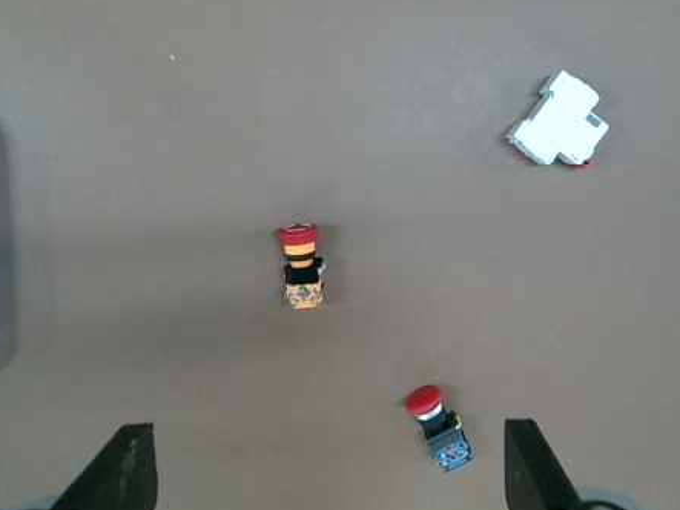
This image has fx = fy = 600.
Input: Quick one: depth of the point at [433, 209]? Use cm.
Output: 57.5 centimetres
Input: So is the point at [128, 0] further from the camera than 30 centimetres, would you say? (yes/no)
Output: yes
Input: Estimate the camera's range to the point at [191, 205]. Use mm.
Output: 588 millimetres
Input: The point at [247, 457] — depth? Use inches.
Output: 24.9 inches
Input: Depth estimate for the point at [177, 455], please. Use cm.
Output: 63.6 centimetres
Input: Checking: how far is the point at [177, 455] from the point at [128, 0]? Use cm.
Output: 45.6 centimetres
